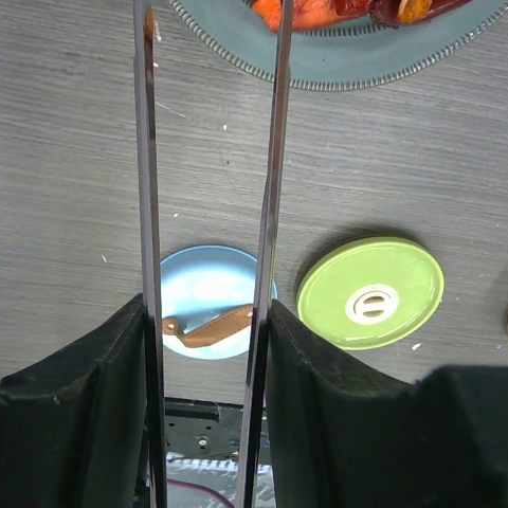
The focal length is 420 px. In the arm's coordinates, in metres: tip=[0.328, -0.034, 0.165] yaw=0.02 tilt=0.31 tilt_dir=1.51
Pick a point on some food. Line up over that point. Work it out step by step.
Food: at (327, 16)
Where the gripper would land: (202, 157)
Error right in the picture ≈ 0.062 m
Error up in the picture ≈ 0.085 m
Picture right, in the arm's axes = (cos(yaw), sin(yaw)) = (cos(0.02), sin(0.02)) = (1.000, 0.020)
Picture up, in the arm's axes = (-sin(yaw), cos(yaw)) = (-0.020, 1.000)
Move = error right · picture right + error up · picture up = 0.062 · (1.000, 0.020) + 0.085 · (-0.020, 1.000) = (0.060, 0.086) m
Target = tip + move = (0.328, -0.034) + (0.060, 0.086) = (0.388, 0.052) m
Distance to move = √(0.060² + 0.086²) = 0.105 m
Lined up before moving (within 0.02 m)? 0.105 ≥ 0.02, so no
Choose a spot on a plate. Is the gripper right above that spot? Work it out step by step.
Plate: at (352, 55)
Where the gripper would land: (202, 157)
Error right in the picture ≈ 0.081 m
Error up in the picture ≈ 0.066 m
Picture right, in the arm's axes = (cos(yaw), sin(yaw)) = (cos(0.02), sin(0.02)) = (1.000, 0.020)
Picture up, in the arm's axes = (-sin(yaw), cos(yaw)) = (-0.020, 1.000)
Move = error right · picture right + error up · picture up = 0.081 · (1.000, 0.020) + 0.066 · (-0.020, 1.000) = (0.080, 0.068) m
Target = tip + move = (0.328, -0.034) + (0.080, 0.068) = (0.408, 0.034) m
Distance to move = √(0.080² + 0.068²) = 0.105 m
Lined up (within 0.02 m)? 0.105 ≥ 0.02, so no
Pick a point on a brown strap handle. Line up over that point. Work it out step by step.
Brown strap handle: at (233, 322)
Where the gripper would land: (202, 157)
Error right in the picture ≈ 0.024 m
Error up in the picture ≈ -0.123 m
Picture right, in the arm's axes = (cos(yaw), sin(yaw)) = (cos(0.02), sin(0.02)) = (1.000, 0.020)
Picture up, in the arm's axes = (-sin(yaw), cos(yaw)) = (-0.020, 1.000)
Move = error right · picture right + error up · picture up = 0.024 · (1.000, 0.020) + (-0.123) · (-0.020, 1.000) = (0.026, -0.123) m
Target = tip + move = (0.328, -0.034) + (0.026, -0.123) = (0.354, -0.157) m
Distance to move = √(0.026² + (-0.123)²) = 0.126 m
Lined up before moving (within 0.02 m)? 0.126 ≥ 0.02, so no
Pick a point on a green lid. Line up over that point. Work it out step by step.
Green lid: at (374, 290)
Where the gripper would land: (202, 157)
Error right in the picture ≈ 0.137 m
Error up in the picture ≈ -0.107 m
Picture right, in the arm's axes = (cos(yaw), sin(yaw)) = (cos(0.02), sin(0.02)) = (1.000, 0.020)
Picture up, in the arm's axes = (-sin(yaw), cos(yaw)) = (-0.020, 1.000)
Move = error right · picture right + error up · picture up = 0.137 · (1.000, 0.020) + (-0.107) · (-0.020, 1.000) = (0.139, -0.104) m
Target = tip + move = (0.328, -0.034) + (0.139, -0.104) = (0.467, -0.138) m
Distance to move = √(0.139² + (-0.104)²) = 0.174 m
Lined up before moving (within 0.02 m)? 0.174 ≥ 0.02, so no
